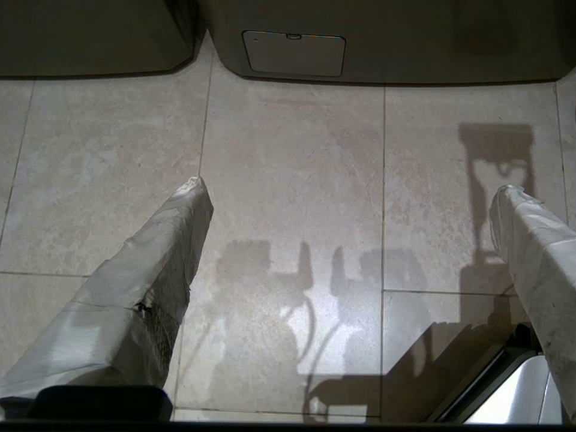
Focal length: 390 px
The z-distance from the camera to point (474,54) is 61.2 cm.
The camera's distance to point (497,327) comes out to 62.0 cm.
The picture puts point (10,31) at a depth of 62.4 cm.
